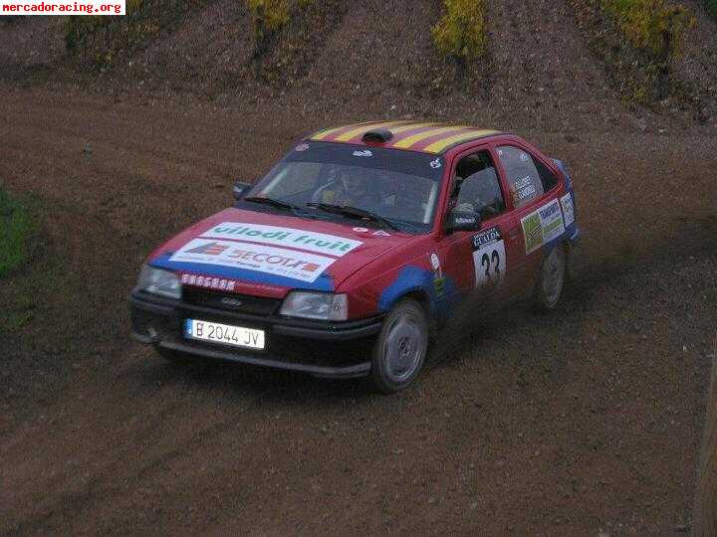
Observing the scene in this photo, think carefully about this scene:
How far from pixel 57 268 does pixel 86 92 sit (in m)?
8.60

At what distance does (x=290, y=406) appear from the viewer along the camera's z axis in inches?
262

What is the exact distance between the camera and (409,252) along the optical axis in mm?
6941

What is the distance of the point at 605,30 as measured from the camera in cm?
1886

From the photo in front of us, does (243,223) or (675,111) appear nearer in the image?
(243,223)

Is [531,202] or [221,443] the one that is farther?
[531,202]

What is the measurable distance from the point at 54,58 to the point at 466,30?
670cm

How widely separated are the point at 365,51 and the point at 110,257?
31.2ft

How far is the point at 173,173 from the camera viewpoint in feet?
40.2

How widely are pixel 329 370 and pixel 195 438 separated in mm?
864

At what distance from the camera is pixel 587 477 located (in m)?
5.79

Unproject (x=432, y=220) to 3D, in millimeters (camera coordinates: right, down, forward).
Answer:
(487, -317, 7320)

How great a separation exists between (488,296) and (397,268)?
49.6 inches

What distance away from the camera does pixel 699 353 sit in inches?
311

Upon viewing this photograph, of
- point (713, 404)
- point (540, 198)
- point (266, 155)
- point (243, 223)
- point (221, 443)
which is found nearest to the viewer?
point (713, 404)

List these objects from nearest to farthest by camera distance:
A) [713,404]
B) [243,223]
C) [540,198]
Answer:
[713,404] < [243,223] < [540,198]

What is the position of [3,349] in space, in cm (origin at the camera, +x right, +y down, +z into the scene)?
(-240, 55, 753)

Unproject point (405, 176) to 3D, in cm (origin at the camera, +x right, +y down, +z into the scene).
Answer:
(32, -63, 759)

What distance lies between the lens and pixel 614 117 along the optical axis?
53.9 feet

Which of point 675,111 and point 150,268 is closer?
point 150,268

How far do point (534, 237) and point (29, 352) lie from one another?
373 cm

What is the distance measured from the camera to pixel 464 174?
781 centimetres

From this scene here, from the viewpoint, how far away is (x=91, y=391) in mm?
6934
